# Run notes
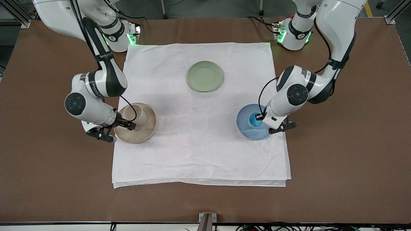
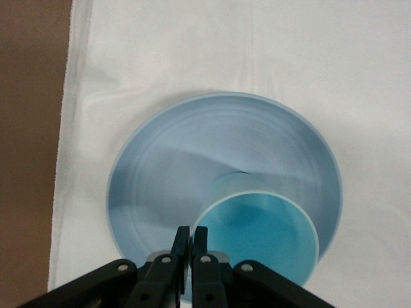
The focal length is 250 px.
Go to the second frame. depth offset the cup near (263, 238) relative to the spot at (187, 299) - 4.0 centimetres
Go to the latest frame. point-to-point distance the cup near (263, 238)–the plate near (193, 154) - 8.8 centimetres
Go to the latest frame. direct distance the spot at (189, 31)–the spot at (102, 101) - 8.9 centimetres
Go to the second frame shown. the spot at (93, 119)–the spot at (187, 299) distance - 15.3 centimetres
